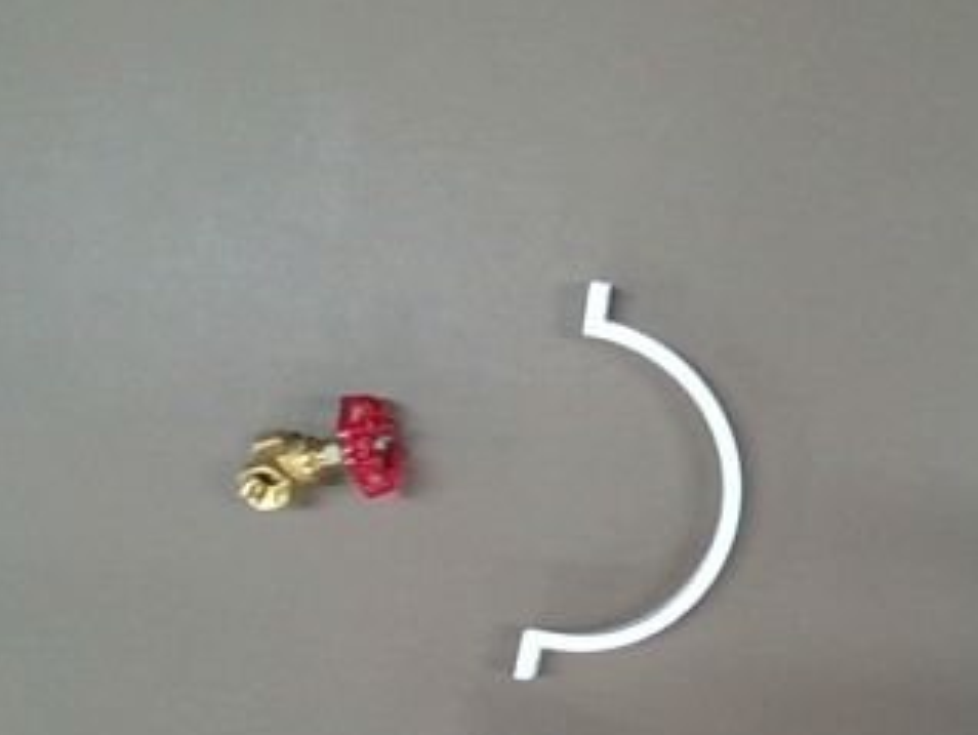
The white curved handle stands 0.8 inches high.
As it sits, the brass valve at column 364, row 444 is 1.7 inches tall.
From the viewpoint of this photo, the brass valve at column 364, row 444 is 22.1 inches away.
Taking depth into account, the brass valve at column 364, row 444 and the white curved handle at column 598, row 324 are 4.9 inches apart.
